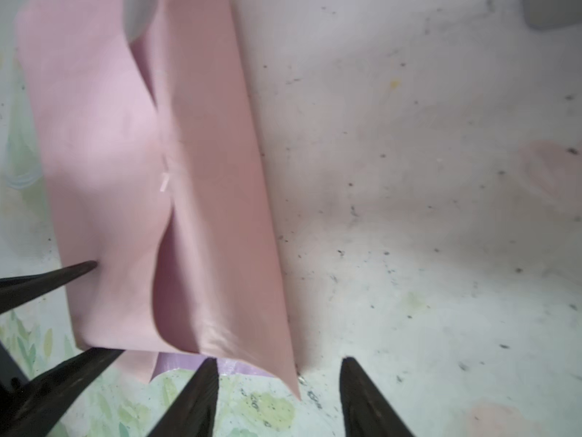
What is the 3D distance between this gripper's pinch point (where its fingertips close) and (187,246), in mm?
62

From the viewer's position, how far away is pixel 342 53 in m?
0.154

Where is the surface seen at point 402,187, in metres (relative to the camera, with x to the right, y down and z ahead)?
(0.063, -0.016, 0.143)

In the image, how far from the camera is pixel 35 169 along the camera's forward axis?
33.4 cm

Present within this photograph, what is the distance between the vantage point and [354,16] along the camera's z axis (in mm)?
150

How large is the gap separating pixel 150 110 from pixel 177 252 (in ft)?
0.202

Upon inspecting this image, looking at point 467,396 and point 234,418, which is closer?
point 467,396

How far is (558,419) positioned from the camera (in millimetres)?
118

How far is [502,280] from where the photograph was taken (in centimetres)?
12.5

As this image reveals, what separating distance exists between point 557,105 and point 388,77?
0.073 metres

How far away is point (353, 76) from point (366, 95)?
1.4 centimetres

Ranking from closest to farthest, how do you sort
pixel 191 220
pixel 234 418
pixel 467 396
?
1. pixel 191 220
2. pixel 467 396
3. pixel 234 418

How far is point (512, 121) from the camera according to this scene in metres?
0.123

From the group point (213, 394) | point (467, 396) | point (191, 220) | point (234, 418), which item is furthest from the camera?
point (234, 418)

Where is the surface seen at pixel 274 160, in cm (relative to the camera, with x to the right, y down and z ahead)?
(-1.3, -3.7, 17.5)

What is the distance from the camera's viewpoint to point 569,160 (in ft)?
0.378

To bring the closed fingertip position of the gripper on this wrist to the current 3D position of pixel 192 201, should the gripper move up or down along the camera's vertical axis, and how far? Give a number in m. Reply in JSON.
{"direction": "up", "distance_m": 0.062}

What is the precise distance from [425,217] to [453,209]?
0.043 feet

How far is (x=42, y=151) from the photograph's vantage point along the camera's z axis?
0.511 ft

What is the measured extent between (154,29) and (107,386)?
1.205 ft

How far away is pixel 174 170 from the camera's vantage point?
0.108 meters

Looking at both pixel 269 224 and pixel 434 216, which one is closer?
pixel 434 216

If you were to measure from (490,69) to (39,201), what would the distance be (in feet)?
1.653

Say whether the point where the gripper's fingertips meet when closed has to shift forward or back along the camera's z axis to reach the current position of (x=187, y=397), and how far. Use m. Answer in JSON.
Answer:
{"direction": "back", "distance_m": 0.025}

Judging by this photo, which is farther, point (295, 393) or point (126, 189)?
point (295, 393)

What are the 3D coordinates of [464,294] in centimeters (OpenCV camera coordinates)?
(9.1, 3.8, 13.2)

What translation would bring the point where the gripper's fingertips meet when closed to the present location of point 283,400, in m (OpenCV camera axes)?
(0.000, 0.074, 0.088)
